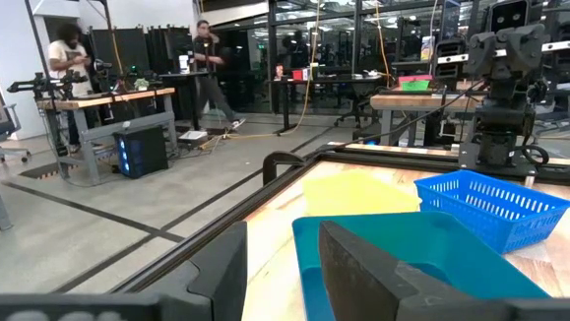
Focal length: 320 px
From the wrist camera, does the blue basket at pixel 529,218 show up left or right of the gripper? right
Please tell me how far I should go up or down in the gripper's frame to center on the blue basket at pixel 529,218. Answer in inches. down by 4.5 in
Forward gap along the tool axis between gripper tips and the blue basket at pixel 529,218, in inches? 9.4 in
